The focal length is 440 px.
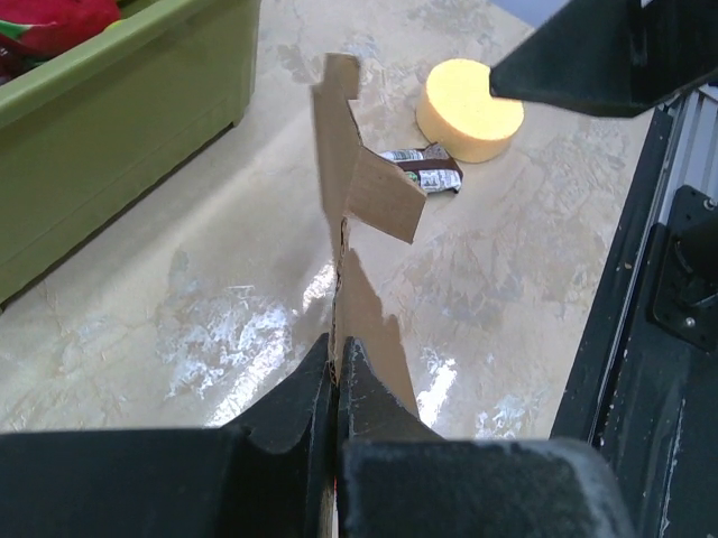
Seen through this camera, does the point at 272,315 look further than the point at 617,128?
No

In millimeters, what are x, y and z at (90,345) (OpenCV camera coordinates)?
(-196, 52, 308)

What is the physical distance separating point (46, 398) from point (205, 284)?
0.128 m

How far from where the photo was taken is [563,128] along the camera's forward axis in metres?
0.519

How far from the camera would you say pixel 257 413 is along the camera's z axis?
0.273 feet

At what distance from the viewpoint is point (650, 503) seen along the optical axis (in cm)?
34.6

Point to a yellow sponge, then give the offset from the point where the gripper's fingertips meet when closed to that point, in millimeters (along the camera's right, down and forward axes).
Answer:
[470, 94], offset (115, -206, 296)

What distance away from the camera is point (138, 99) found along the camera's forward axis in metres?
0.266

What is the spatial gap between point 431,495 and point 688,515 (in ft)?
1.450

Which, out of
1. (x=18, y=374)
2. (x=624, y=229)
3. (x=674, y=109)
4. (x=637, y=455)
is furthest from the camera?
(x=674, y=109)

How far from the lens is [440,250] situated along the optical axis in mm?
407

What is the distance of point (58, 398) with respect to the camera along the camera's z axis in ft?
0.953

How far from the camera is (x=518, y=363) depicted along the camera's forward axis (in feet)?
1.237

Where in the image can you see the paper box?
(338, 214)

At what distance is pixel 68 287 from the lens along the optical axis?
32.1cm

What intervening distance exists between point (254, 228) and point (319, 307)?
9.0 centimetres

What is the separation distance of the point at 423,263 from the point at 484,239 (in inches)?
2.84

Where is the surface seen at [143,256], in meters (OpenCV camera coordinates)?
(-0.176, -0.013, 0.343)

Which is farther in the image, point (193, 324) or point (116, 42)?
point (193, 324)
